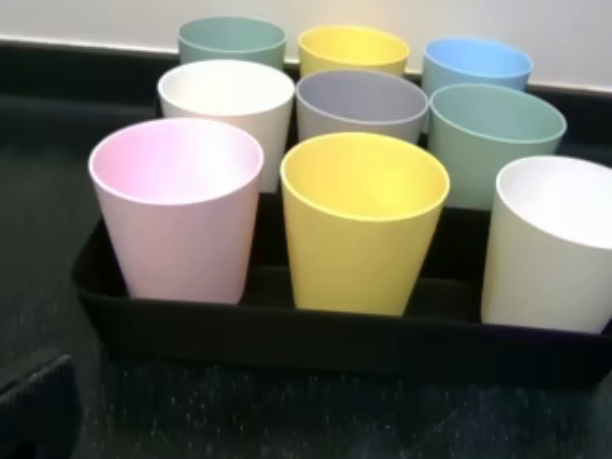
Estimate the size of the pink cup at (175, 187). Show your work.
Actual size ≈ 8.8 cm
Edges: (170, 298), (179, 118)
Apparent size = √((179 - 170)² + (298 - 118)²) = 180 px
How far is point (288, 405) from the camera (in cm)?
26.9
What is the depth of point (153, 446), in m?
0.247
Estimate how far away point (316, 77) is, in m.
0.360
